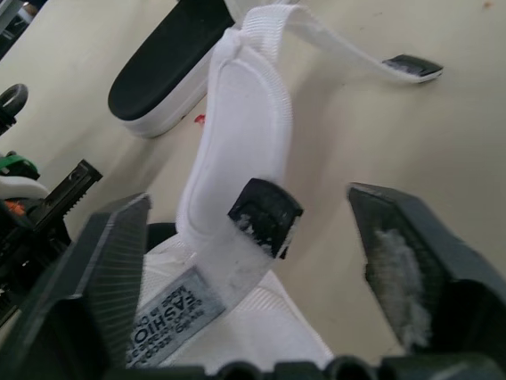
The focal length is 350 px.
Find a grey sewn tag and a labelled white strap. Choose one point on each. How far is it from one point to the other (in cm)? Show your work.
Grey sewn tag: at (186, 307), depth ~ 10.7 cm
Labelled white strap: at (272, 28), depth ~ 12.6 cm
Gap in the image plane ~ 9.9 cm
Depth gap = 12.6 - 10.7 = 1.9 cm
Total distance = sqrt(gap in the image plane**2 + depth gap**2) = sqrt(9.9**2 + 1.9**2) = 10.1 cm
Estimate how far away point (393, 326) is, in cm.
7.7
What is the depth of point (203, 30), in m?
0.240
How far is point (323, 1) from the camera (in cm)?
21.3
